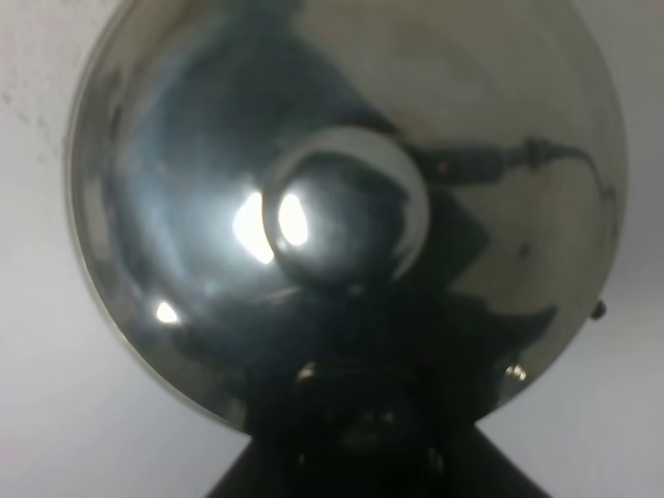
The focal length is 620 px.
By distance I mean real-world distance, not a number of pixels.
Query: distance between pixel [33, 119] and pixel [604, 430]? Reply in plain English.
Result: Pixel [33, 119] and pixel [604, 430] sit about 23.9 cm from each other.
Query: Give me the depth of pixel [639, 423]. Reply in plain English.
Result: The camera is separated from pixel [639, 423] by 23.7 cm.
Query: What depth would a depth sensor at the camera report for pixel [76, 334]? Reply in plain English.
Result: By my estimate, pixel [76, 334] is 23.7 cm from the camera.
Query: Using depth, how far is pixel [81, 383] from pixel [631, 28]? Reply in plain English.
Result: The estimated distance from pixel [631, 28] to pixel [81, 383] is 23.6 cm.
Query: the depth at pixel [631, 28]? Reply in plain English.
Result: Pixel [631, 28] lies at roughly 21.7 cm from the camera.
